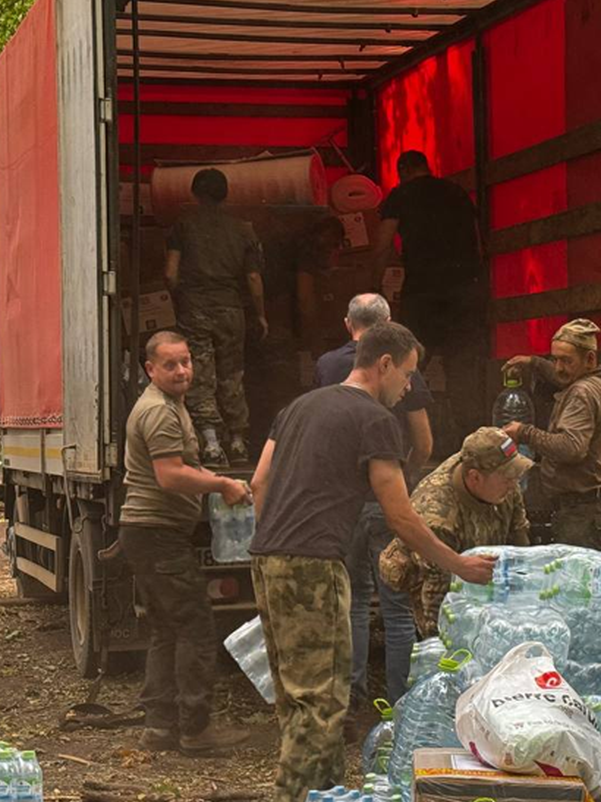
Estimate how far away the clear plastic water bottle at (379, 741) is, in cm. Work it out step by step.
Opposite edges: (384, 699), (369, 775)
Physical span ≈ 31.0 cm
Span in the image = √((384 − 369)² + (775 − 699)²) = 77 px
Focal length ≈ 1580 px
Distance = focal length × physical span / span in the image = 1580 × 31.0 / 77 = 636.1 cm
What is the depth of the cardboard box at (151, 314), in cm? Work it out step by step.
Opposite edges: (122, 318), (173, 307)
Physical span ≈ 33.4 cm
Span in the image = √((173 − 122)² + (318 − 307)²) = 52 px
Distance = focal length × physical span / span in the image = 1580 × 33.4 / 52 = 1014.8 cm
